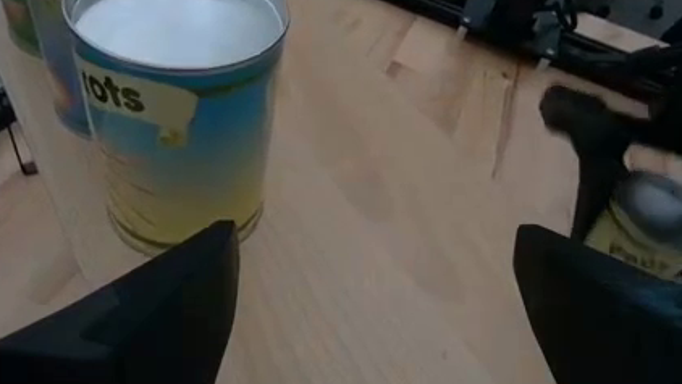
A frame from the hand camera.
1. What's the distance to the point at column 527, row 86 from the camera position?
Around 0.613 m.
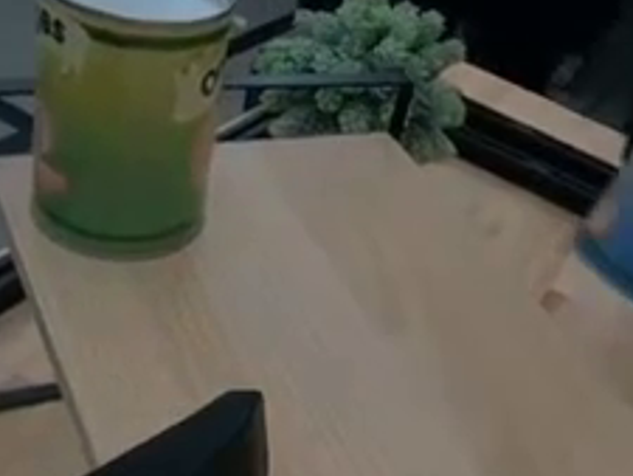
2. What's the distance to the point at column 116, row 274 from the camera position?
Around 0.355 m.
